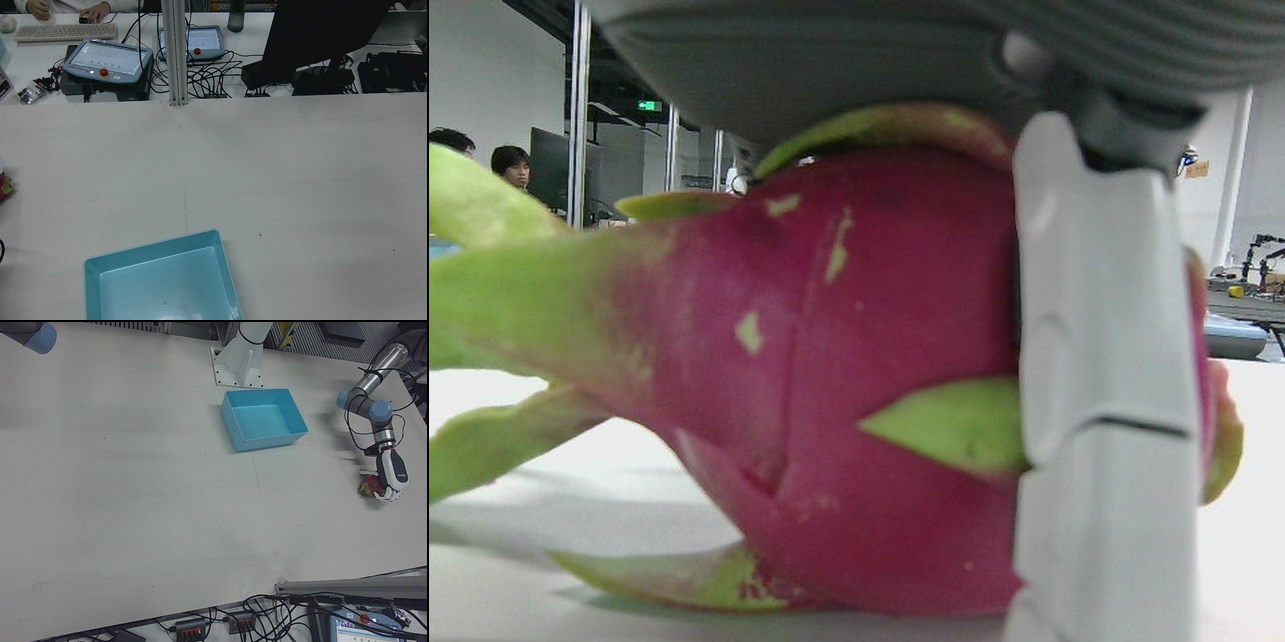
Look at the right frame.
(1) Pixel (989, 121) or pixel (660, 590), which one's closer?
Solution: Pixel (989, 121).
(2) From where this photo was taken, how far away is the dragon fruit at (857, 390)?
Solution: 9.1cm.
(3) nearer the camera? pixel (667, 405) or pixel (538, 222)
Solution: Pixel (667, 405).
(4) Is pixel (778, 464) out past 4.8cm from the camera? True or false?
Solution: True.
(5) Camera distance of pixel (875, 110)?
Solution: 9.4cm.
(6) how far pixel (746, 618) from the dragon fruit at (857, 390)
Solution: 6.4cm.
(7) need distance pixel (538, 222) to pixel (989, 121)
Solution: 10.0cm.
